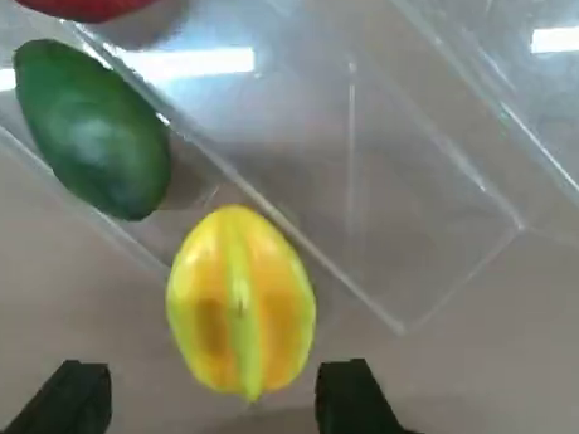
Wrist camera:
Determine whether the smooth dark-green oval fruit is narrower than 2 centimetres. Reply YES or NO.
NO
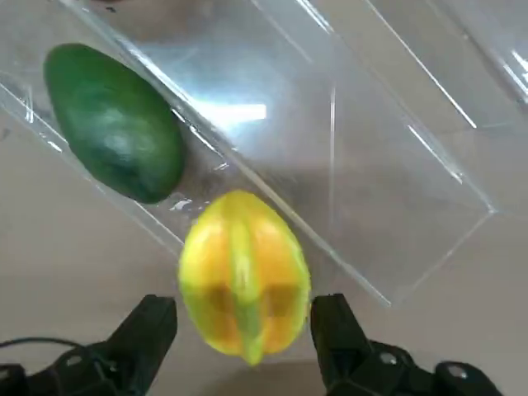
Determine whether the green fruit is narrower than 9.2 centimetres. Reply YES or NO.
YES
